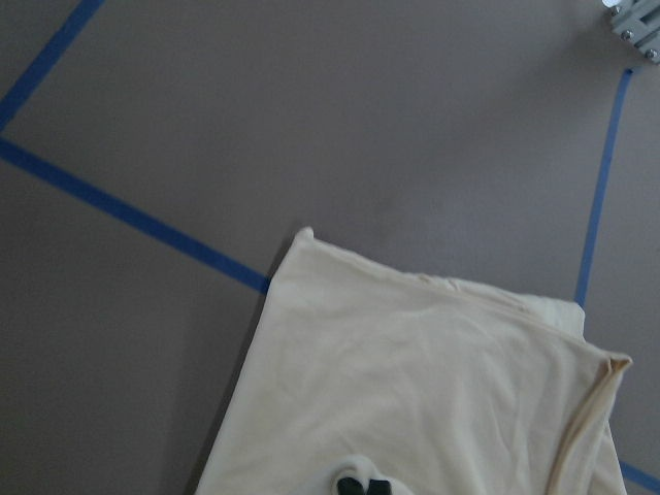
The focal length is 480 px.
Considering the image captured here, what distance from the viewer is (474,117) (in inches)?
15.00

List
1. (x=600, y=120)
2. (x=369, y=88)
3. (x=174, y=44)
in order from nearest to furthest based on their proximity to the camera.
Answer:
(x=174, y=44) → (x=369, y=88) → (x=600, y=120)

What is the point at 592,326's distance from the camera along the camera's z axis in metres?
0.369

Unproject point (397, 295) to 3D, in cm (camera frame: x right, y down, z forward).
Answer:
(4.3, 2.9, 30.6)

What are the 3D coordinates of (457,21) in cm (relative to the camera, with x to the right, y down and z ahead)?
(10.6, -19.1, 40.0)

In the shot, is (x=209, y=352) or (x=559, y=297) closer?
(x=209, y=352)

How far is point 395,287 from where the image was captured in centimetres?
30.6

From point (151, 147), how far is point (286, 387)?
162 mm

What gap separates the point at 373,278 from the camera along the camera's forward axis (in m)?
0.303

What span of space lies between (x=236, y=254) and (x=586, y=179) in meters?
0.306

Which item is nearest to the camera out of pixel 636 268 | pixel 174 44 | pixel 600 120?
pixel 174 44

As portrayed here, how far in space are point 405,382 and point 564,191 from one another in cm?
21.9

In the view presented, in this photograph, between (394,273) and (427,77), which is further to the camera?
(427,77)

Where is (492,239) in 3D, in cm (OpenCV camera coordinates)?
(12.0, -0.8, 35.5)

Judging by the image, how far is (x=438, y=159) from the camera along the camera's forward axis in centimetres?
35.8

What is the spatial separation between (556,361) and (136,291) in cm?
28.4

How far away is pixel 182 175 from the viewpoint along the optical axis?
11.36 inches

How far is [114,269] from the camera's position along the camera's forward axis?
0.263 meters

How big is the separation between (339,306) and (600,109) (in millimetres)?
324

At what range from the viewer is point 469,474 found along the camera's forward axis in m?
0.296

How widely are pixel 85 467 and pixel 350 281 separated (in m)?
0.172

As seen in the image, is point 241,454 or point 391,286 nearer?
point 241,454

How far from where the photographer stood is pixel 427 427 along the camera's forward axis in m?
0.295
